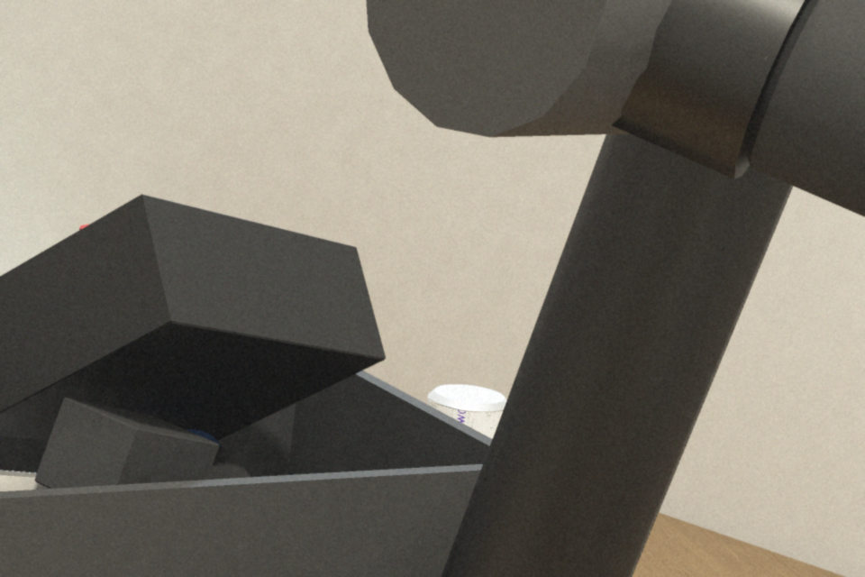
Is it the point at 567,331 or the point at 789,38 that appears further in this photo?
the point at 567,331

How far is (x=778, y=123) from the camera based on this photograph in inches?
23.33

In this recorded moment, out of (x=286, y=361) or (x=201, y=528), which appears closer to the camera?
(x=201, y=528)

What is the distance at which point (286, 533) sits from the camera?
94.6 centimetres

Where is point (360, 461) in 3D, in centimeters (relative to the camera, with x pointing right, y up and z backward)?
(-4.1, -9.9, -115.8)

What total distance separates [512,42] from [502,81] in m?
0.01

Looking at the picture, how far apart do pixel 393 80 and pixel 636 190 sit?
5.36 inches

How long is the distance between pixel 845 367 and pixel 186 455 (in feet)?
11.33

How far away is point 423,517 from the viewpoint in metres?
0.98

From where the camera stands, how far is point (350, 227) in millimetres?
5229

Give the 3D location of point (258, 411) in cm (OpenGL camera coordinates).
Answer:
(-9.6, -6.8, -110.9)

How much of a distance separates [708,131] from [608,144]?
0.461 ft

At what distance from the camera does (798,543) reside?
14.476 ft

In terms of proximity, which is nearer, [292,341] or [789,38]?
[789,38]

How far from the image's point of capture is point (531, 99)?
0.59 m

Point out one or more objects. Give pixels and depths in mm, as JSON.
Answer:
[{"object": "box", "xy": [180, 320], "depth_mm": 948}]

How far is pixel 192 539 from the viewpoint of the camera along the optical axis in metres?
0.92

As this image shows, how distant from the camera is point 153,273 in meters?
0.95
